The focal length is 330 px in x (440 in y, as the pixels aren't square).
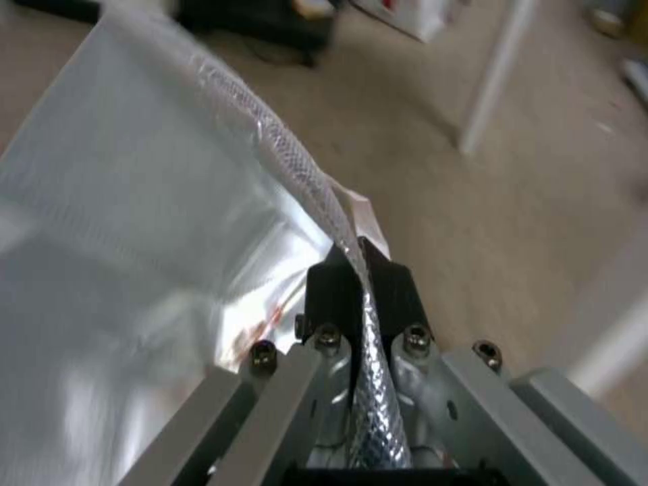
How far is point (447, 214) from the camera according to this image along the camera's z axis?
0.64 m

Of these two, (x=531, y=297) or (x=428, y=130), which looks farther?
(x=428, y=130)

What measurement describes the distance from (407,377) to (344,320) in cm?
2.4

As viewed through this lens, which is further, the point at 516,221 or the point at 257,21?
the point at 257,21

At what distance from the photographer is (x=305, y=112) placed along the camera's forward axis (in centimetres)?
79.5

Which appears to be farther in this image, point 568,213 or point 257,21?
point 257,21

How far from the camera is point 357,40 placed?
1.04 metres

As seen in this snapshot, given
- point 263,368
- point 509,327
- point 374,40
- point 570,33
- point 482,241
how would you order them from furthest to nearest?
point 570,33, point 374,40, point 482,241, point 509,327, point 263,368

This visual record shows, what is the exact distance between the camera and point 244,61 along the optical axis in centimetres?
88.8

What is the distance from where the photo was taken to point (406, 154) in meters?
0.74

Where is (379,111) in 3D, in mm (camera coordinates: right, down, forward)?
(136, -254, 836)

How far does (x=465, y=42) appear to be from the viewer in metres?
1.15

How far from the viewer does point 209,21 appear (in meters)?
0.90

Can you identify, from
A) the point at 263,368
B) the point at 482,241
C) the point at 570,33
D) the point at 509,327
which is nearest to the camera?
the point at 263,368

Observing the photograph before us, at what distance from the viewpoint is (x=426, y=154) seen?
2.461 feet

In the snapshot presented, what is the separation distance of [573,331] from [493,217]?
0.21 metres

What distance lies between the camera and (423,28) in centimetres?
108.6

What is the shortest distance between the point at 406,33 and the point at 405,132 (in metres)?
0.48

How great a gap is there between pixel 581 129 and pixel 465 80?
326 mm

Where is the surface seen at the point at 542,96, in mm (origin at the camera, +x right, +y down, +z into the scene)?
(656, -335, 982)

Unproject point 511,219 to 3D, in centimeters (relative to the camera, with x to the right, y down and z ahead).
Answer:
(37.4, -3.8, 65.3)

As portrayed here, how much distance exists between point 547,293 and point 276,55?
0.79 metres

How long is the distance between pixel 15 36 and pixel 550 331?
4.218 feet
